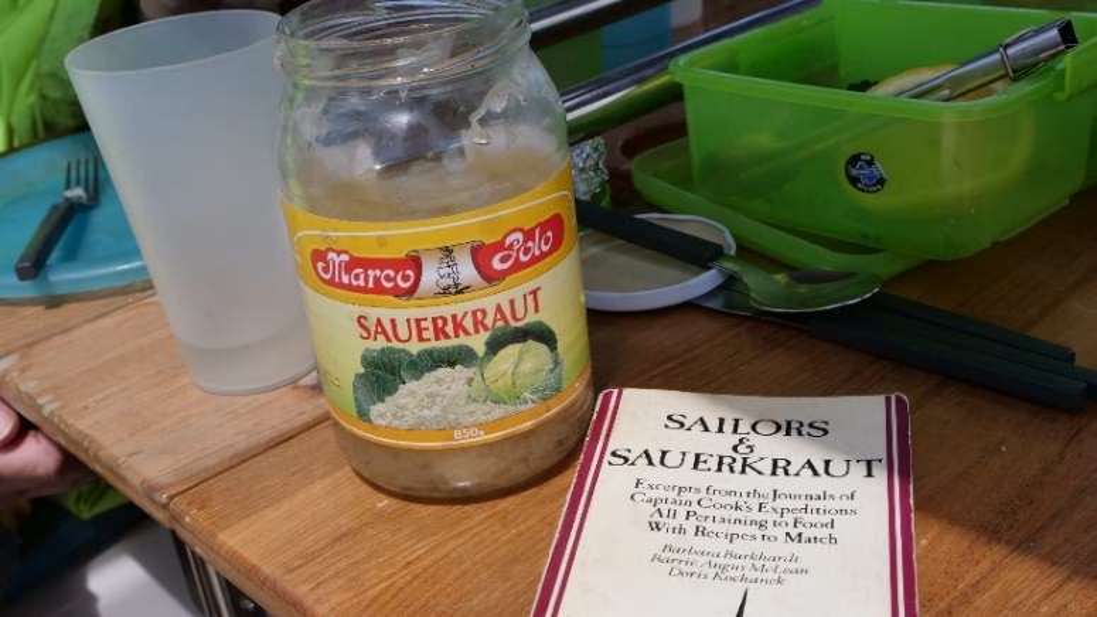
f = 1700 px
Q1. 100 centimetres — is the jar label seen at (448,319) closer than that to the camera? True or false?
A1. True

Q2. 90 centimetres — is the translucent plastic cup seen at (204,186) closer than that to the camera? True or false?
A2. True

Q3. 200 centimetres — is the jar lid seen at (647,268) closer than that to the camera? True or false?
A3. True

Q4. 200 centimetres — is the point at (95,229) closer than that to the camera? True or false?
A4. True

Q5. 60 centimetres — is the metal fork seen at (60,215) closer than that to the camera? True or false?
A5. False

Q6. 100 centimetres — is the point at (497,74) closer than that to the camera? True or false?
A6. True

